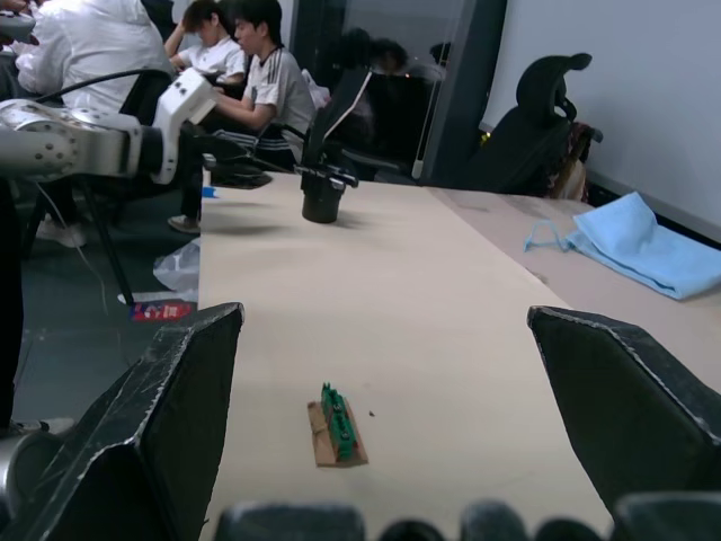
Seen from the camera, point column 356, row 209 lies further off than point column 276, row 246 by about 16.6 centimeters.
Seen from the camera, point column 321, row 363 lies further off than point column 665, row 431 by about 26.4 centimeters.
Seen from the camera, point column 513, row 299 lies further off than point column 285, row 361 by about 16.4 centimeters.
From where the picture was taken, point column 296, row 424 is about 27.1 centimeters away.
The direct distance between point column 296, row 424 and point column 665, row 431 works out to 23.7 centimeters.
